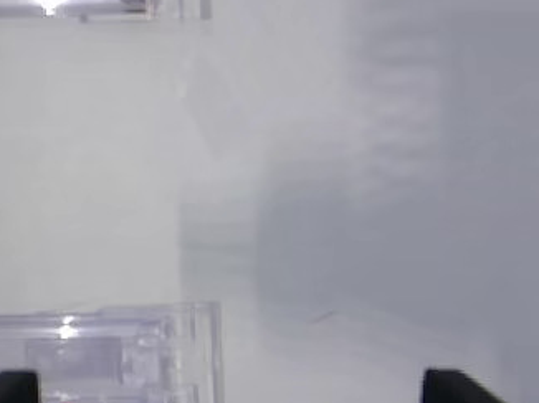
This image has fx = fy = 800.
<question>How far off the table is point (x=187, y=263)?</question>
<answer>Its height is 0.0 centimetres.</answer>
